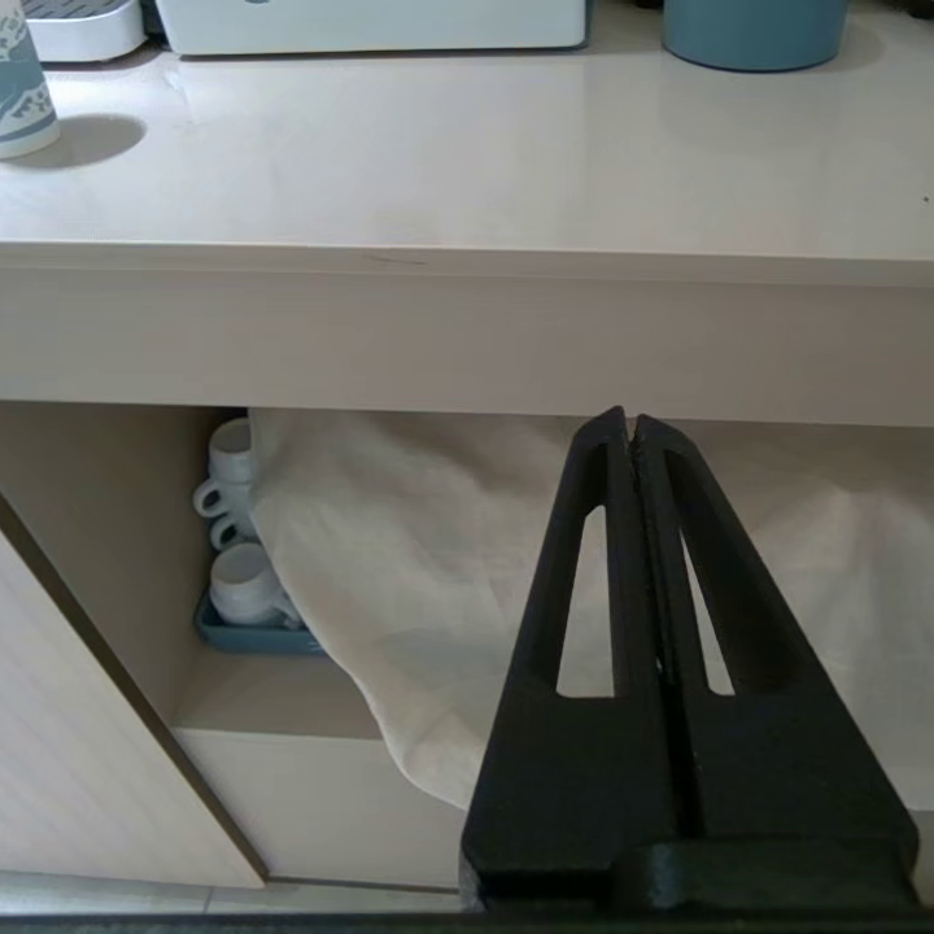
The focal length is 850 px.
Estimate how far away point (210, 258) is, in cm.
39.7
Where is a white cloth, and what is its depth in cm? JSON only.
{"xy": [911, 523], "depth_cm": 65.7}
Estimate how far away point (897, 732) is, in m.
0.714
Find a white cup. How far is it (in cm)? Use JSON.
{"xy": [248, 594], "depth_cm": 77.2}
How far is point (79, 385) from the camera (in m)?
0.469
